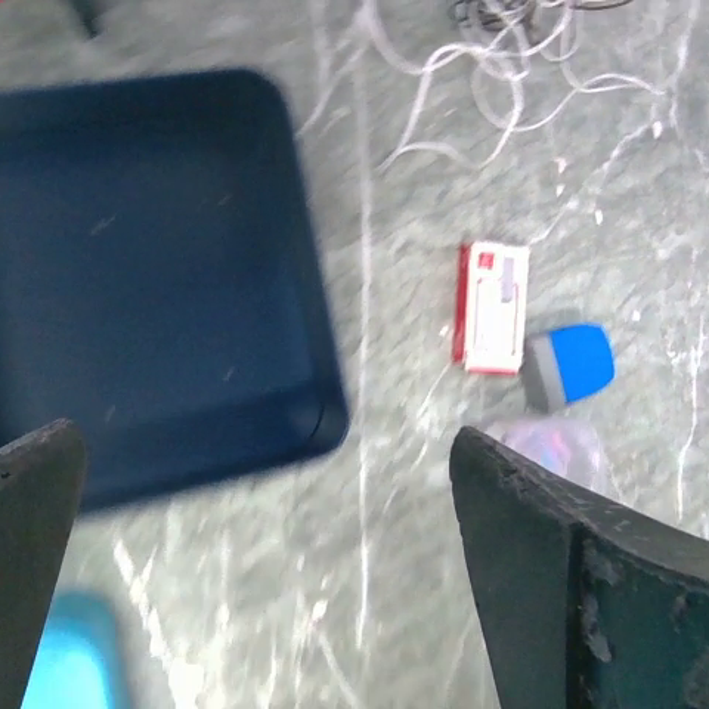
Operator: If a gripper is opened to exactly fit the red-and-white box @ x=489, y=316 and then used on the dark blue tray @ x=95, y=214, would the opening be too wide or too narrow?
Robot: too narrow
Operator: Would the dark blue tray @ x=95, y=214 overhang the gripper more than the red-and-white box @ x=489, y=316 does?
Robot: yes
Operator: Which direction of camera yaw, right or left, would take the dark blue tray @ x=95, y=214 farther from the middle of the image?
Robot: right
